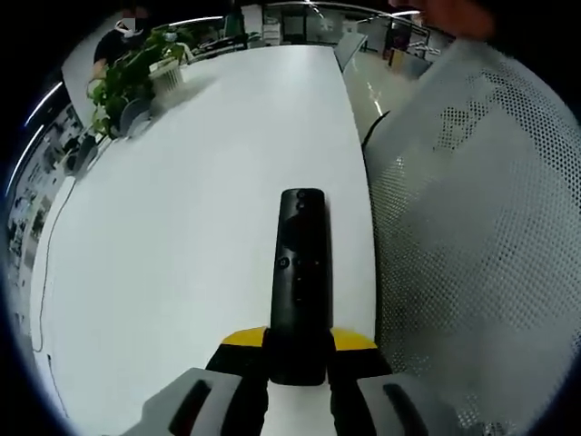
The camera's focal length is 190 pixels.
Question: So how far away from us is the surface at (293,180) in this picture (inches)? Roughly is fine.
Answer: approximately 7 in

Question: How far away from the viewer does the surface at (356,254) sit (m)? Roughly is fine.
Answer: approximately 0.15 m

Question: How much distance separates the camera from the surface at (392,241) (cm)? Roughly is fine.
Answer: approximately 15 cm

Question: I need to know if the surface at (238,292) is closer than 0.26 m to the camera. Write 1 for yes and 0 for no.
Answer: 1

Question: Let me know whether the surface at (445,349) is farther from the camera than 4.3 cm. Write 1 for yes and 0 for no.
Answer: 1

